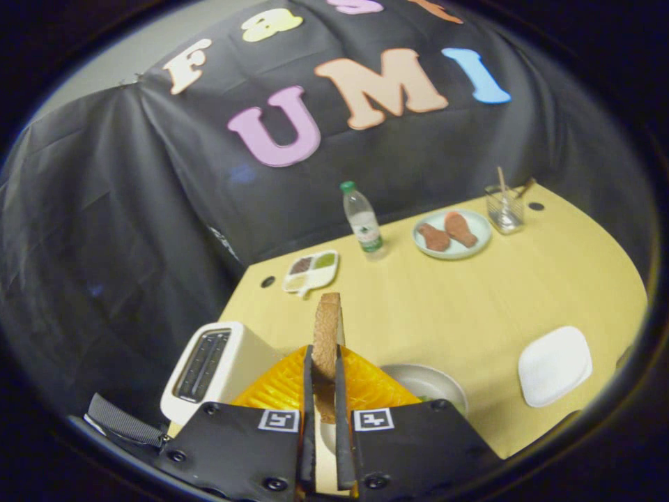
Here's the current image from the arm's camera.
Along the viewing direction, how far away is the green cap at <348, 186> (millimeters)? The depth is 499 mm.
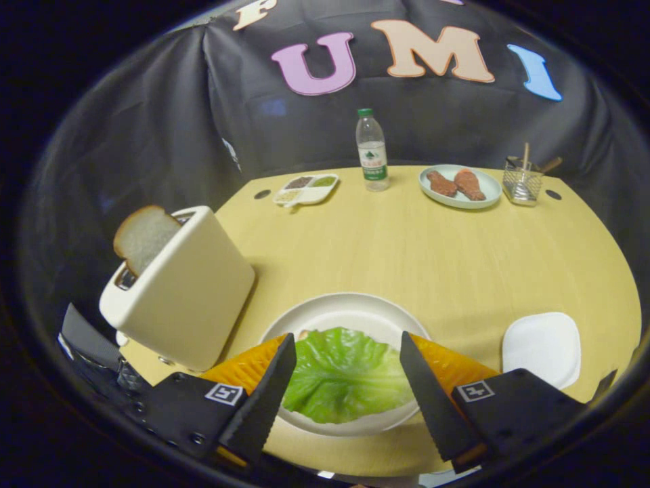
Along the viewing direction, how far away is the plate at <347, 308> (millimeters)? The depth is 274 mm.
